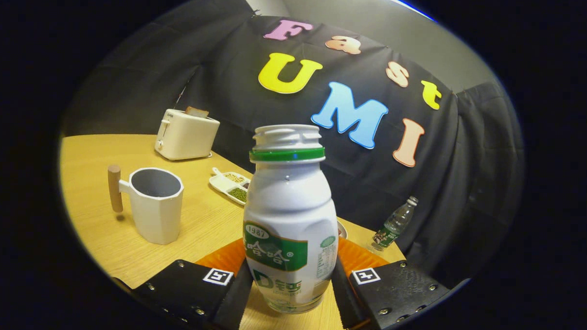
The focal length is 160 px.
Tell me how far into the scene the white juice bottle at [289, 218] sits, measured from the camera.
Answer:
70 mm
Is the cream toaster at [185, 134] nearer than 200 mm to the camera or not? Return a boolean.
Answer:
false
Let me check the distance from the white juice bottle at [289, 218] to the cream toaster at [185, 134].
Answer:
505 mm
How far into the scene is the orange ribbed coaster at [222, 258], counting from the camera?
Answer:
85 mm
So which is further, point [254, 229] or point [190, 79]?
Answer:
point [190, 79]
